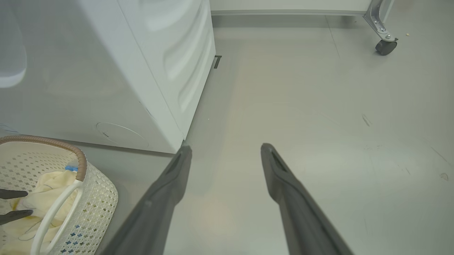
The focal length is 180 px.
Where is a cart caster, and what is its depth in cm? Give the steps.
Location: (385, 46)
Endpoints: (375, 47), (394, 48)
Span in the image = √((394 - 375)² + (48 - 47)²) = 19 px
Physical span ≈ 6.0 cm
Distance from the camera = focal length · physical span / span in the image = 180 · 6.0 / 19 = 56.8 cm
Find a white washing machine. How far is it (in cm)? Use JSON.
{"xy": [170, 53], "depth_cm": 32.2}
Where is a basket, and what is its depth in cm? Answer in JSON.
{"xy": [95, 202], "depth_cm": 29.9}
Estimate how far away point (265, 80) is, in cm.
56.3
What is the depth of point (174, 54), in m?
0.34
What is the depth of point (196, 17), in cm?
42.1
